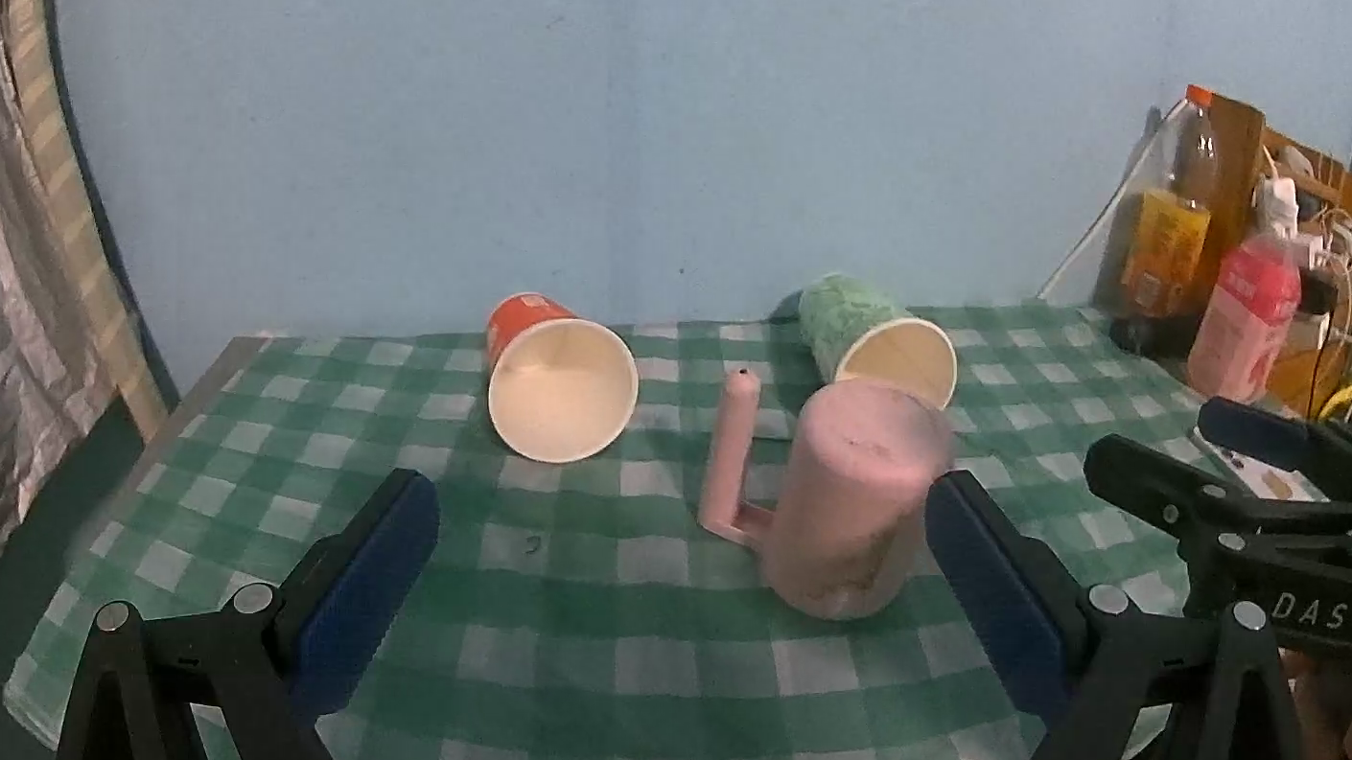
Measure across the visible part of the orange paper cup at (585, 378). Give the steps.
Actual size ≈ 8.5 cm
Edge pixels: (490, 378), (638, 378)
Size in the image = 638 - 490 = 148 px
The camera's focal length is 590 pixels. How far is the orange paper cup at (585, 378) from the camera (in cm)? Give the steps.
Distance = focal length × actual size / size in the image = 590 × 8.5 / 148 = 33.9 cm
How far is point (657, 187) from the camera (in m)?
0.437
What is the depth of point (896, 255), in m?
0.492
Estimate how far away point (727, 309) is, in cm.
49.2
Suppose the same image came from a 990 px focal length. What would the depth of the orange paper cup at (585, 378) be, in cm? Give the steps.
Distance = focal length × actual size / size in the image = 990 × 8.5 / 148 = 56.9 cm
